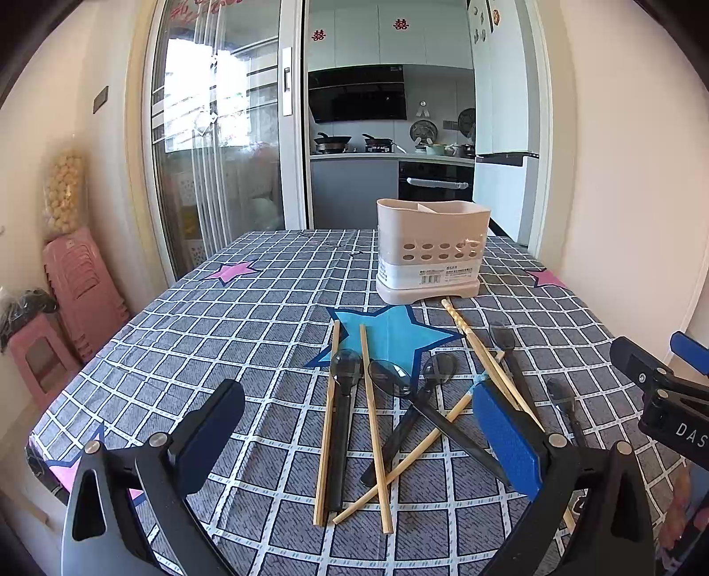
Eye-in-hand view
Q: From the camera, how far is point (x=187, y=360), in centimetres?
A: 27 centimetres
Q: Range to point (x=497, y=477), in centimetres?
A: 15 centimetres
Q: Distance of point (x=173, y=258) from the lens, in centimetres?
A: 98 centimetres
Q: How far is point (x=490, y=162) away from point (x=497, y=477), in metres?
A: 1.22 metres
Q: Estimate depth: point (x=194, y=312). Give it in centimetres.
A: 36 centimetres
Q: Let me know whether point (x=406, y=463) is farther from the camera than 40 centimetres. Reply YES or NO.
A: NO
